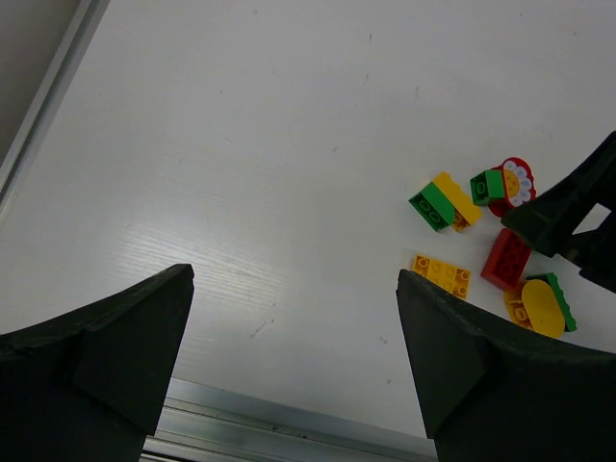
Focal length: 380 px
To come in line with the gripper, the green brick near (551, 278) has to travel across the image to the left.
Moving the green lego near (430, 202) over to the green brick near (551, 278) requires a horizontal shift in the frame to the right.
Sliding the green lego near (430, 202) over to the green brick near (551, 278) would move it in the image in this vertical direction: down.
